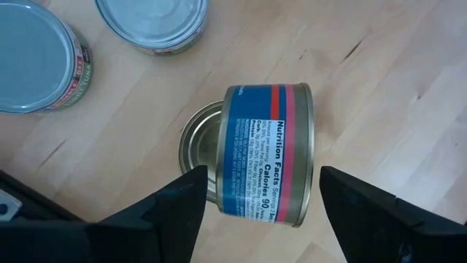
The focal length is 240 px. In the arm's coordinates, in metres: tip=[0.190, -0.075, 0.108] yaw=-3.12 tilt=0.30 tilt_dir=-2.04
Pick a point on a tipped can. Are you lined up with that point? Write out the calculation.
Tipped can: at (266, 153)
Going straight down, the gripper lands at: (257, 174)
Error right in the image ~ 0.003 m
Error up in the image ~ 0.011 m
Image right, in the arm's axes = (cos(yaw), sin(yaw)) = (cos(-3.12), sin(-3.12)) = (-1.000, -0.022)
Image up, in the arm's axes = (-sin(yaw), cos(yaw)) = (0.022, -1.000)
Move = error right * image right + error up * image up = 0.003 * (-1.000, -0.022) + 0.011 * (0.022, -1.000) = (-0.003, -0.011) m
Goal = tip + move = (0.190, -0.075) + (-0.003, -0.011) = (0.187, -0.086) m
Length of the move = sqrt((-0.003)**2 + (-0.011)**2) = 0.011 m
Lined up (within 0.02 m)? 0.011 < 0.02, so yes
